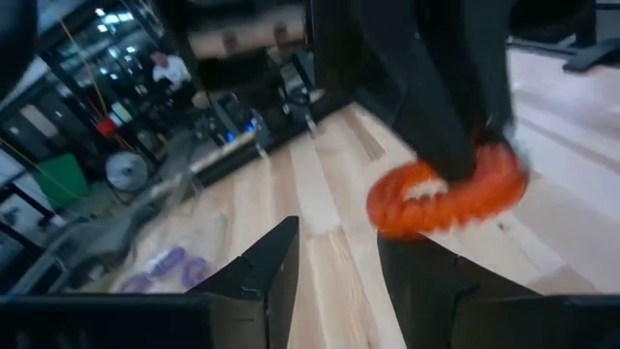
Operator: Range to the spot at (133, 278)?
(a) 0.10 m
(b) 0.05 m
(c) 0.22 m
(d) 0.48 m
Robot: d
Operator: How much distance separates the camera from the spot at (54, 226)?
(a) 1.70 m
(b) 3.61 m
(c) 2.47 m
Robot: b
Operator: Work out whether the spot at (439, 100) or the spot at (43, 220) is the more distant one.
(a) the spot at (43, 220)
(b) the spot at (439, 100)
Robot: a
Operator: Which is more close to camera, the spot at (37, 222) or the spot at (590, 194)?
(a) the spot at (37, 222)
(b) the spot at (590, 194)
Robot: b
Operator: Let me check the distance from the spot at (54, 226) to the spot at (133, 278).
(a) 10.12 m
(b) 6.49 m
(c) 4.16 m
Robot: c
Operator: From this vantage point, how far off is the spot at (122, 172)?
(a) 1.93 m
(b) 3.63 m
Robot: b
